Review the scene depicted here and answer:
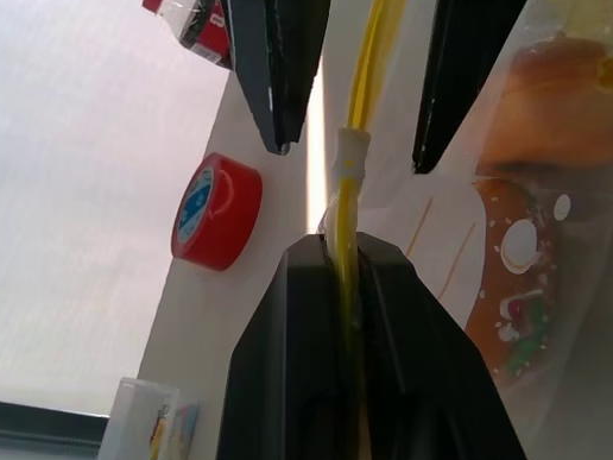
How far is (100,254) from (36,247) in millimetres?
103

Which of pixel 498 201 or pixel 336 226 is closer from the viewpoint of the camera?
pixel 336 226

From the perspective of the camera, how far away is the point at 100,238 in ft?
2.660

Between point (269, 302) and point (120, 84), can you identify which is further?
point (120, 84)

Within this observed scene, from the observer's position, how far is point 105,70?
787 mm

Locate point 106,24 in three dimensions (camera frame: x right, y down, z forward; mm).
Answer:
(-351, -361, 783)

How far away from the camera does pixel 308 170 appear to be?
38.7 cm

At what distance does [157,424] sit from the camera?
0.444 m

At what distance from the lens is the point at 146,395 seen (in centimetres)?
44.5

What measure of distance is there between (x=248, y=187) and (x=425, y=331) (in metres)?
0.394

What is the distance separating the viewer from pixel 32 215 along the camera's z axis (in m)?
0.741

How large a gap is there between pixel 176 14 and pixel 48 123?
0.413m

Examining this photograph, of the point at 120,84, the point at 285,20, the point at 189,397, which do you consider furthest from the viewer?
the point at 120,84

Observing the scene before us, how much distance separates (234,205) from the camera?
1.431 ft

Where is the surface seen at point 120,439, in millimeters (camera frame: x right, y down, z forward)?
(-181, 204, 454)

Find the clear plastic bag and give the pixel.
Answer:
(576,316)

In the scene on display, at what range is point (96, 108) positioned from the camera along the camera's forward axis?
0.784 meters
